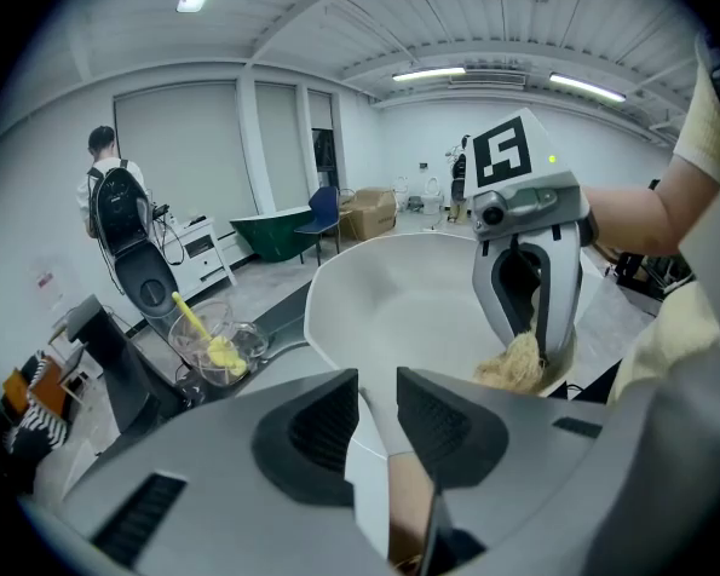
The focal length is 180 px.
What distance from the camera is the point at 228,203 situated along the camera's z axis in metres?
2.127

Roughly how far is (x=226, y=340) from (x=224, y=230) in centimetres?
278.6

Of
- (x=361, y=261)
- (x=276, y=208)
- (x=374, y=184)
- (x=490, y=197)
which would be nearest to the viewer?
(x=490, y=197)

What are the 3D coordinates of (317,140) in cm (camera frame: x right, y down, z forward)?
(-88.5, -289.4, 297.8)

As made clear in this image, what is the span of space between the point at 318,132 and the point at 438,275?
4.108 metres

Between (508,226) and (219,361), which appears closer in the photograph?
(508,226)

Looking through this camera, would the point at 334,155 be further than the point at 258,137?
Yes

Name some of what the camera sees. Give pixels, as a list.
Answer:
- backpack (110,197)

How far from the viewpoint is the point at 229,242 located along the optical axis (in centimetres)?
219.5

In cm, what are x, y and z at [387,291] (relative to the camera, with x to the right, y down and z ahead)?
(4.7, 0.5, 30.6)

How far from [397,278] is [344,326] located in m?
0.146

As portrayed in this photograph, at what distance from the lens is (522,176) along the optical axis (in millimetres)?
88

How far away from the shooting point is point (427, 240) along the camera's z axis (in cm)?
31.1

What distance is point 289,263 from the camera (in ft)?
7.518

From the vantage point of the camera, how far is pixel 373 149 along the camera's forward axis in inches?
149.50

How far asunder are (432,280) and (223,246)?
9.043 feet

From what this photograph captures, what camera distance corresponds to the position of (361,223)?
247.8 cm

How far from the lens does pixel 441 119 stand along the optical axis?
287.1cm
